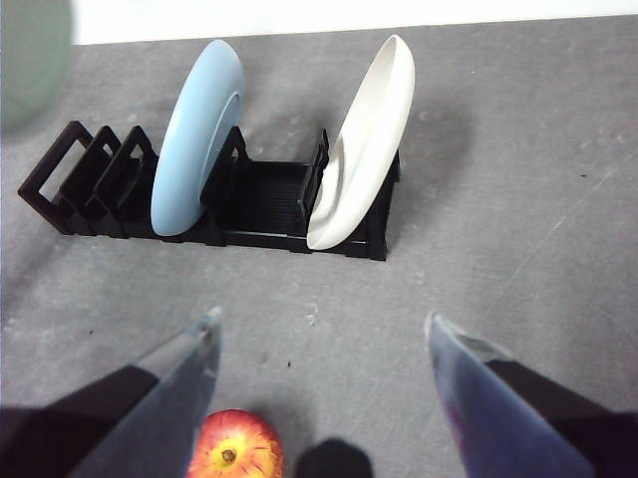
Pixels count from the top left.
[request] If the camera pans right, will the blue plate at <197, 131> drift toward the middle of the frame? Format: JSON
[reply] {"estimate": "no"}
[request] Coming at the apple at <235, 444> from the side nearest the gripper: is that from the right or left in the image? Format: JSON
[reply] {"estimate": "right"}
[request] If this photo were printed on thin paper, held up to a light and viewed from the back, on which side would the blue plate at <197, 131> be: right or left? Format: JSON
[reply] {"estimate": "right"}
